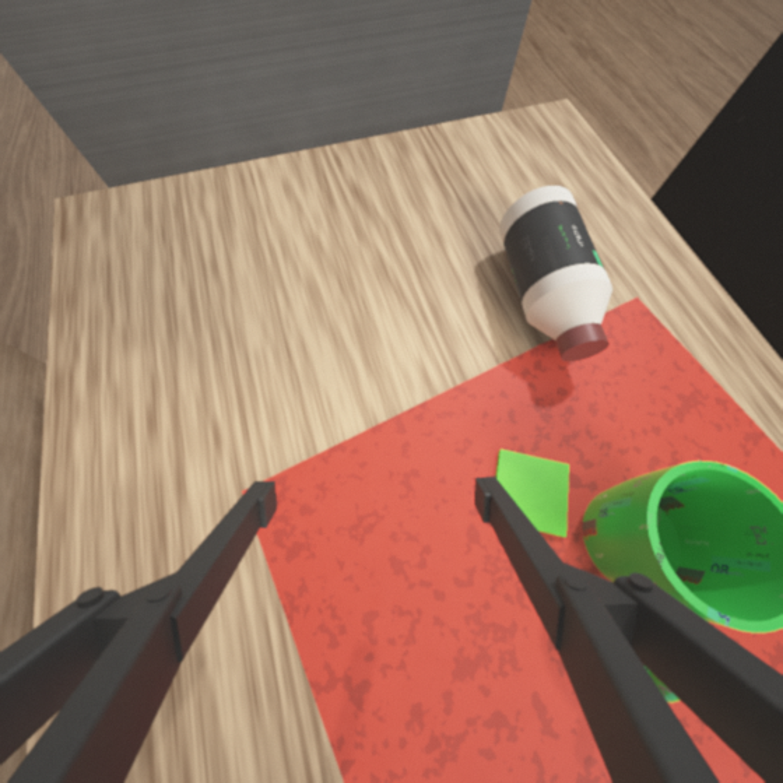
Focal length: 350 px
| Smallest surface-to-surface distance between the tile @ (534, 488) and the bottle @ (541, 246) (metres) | 0.070m |
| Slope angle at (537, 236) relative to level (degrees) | 41 degrees |
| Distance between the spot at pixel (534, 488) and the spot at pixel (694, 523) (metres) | 0.089m |
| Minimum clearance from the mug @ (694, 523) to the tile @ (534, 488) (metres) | 0.011m |
